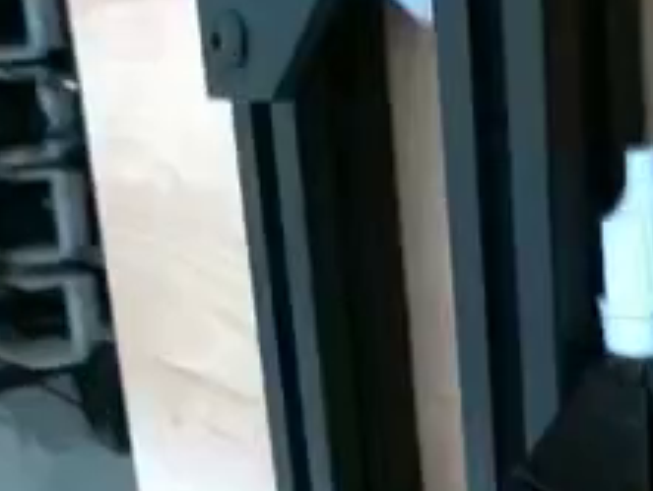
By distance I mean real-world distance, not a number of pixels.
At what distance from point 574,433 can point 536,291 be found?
0.144 feet

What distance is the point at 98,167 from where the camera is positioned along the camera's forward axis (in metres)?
0.277

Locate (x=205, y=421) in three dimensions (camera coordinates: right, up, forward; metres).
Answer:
(-0.028, -0.044, 0.250)

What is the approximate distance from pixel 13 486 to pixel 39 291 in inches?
44.72

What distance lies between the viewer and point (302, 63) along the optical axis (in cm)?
15.2

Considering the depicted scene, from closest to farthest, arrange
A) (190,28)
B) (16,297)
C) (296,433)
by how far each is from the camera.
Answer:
(296,433) → (190,28) → (16,297)

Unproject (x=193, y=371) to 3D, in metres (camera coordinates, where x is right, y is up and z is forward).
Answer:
(-0.031, -0.031, 0.251)

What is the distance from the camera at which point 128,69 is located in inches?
9.84

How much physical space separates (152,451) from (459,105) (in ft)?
0.614

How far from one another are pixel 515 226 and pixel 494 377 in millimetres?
23

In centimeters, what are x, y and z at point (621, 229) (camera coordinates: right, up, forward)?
(3.7, 0.2, 11.7)

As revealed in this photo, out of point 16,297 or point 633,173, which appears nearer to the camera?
point 633,173

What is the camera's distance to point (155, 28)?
0.234 meters

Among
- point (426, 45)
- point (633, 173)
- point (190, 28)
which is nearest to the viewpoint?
point (633, 173)

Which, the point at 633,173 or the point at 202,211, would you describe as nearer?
the point at 633,173

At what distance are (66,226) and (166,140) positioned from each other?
1414mm

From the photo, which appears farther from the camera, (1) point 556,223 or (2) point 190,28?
(2) point 190,28

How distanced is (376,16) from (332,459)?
0.076 m

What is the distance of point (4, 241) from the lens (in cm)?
164.2

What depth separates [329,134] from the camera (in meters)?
0.161

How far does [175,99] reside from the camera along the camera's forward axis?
233mm

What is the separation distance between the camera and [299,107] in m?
0.159

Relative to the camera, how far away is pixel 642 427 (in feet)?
0.269
